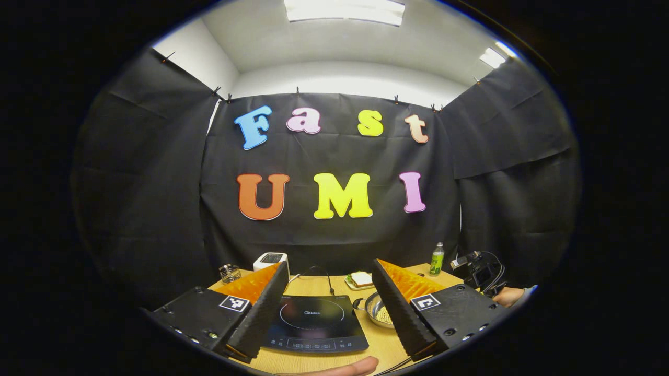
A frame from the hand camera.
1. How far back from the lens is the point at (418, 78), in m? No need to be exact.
Its depth is about 1.67 m.
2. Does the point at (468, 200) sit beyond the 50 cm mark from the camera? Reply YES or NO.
YES
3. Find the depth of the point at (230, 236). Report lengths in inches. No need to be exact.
32 in, roughly.
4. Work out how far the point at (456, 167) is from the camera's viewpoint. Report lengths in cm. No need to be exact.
Looks like 107 cm.
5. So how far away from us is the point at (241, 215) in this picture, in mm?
It's about 864 mm away.
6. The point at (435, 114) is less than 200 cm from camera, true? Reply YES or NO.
YES
